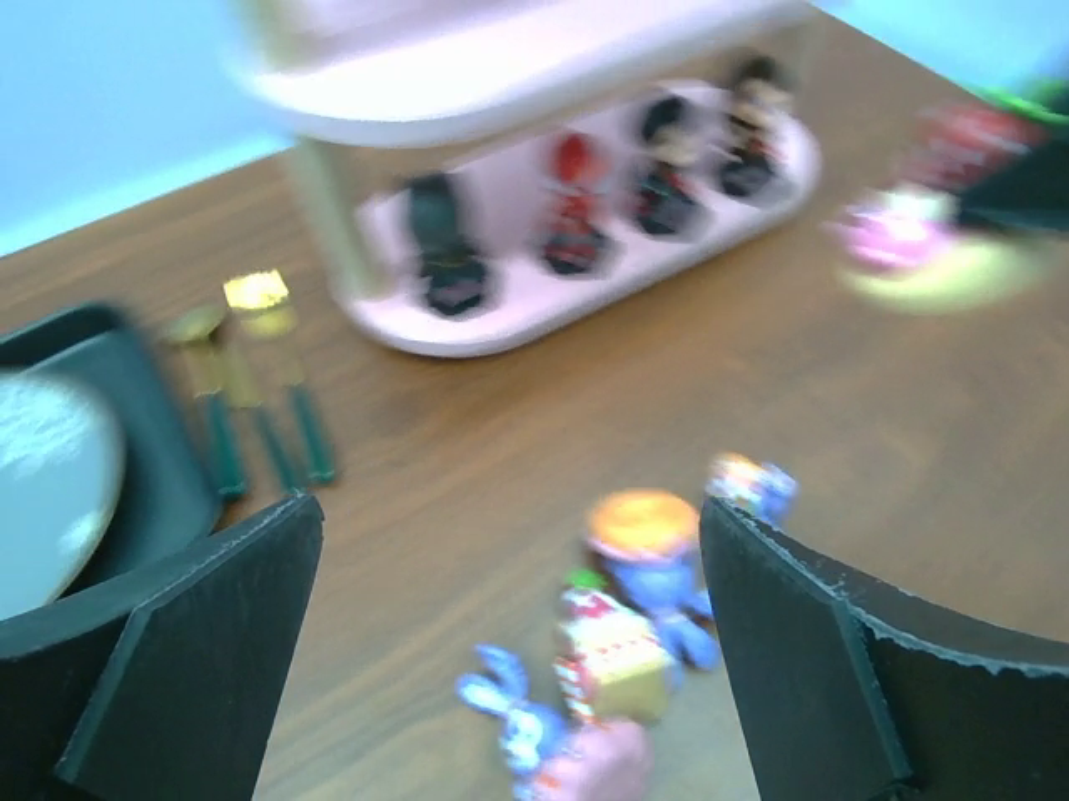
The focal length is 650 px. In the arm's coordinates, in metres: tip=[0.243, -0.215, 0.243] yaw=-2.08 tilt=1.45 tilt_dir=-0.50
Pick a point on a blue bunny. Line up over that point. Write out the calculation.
Blue bunny: at (537, 733)
Where the gripper would land: (547, 704)
Gap right in the image ~ -0.003 m
Gap up in the image ~ -0.019 m
Image right, in the arm's axes = (cos(yaw), sin(yaw)) = (cos(-2.08), sin(-2.08)) = (-0.487, -0.873)
Image up, in the arm's axes = (-sin(yaw), cos(yaw)) = (0.873, -0.487)
Move = gap right * image right + gap up * image up = -0.003 * (-0.487, -0.873) + (-0.019) * (0.873, -0.487) = (-0.015, 0.012) m
New position = tip + move = (0.243, -0.215) + (-0.015, 0.012) = (0.228, -0.203) m
Distance to move = sqrt((-0.015)**2 + 0.012**2) = 0.019 m
Lined up before the move (within 0.02 m)? 0.019 < 0.02, so yes
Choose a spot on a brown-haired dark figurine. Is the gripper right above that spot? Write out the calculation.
Brown-haired dark figurine: at (759, 87)
Where the gripper would land: (547, 704)
Gap right in the image ~ 0.150 m
Gap up in the image ~ 0.359 m
Image right, in the arm's axes = (cos(yaw), sin(yaw)) = (cos(-2.08), sin(-2.08)) = (-0.487, -0.873)
Image up, in the arm's axes = (-sin(yaw), cos(yaw)) = (0.873, -0.487)
Move = gap right * image right + gap up * image up = 0.150 * (-0.487, -0.873) + 0.359 * (0.873, -0.487) = (0.240, -0.306) m
New position = tip + move = (0.243, -0.215) + (0.240, -0.306) = (0.483, -0.521) m
Distance to move = sqrt(0.240**2 + (-0.306)**2) = 0.389 m
Lined up (within 0.02 m)? 0.389 >= 0.02, so no
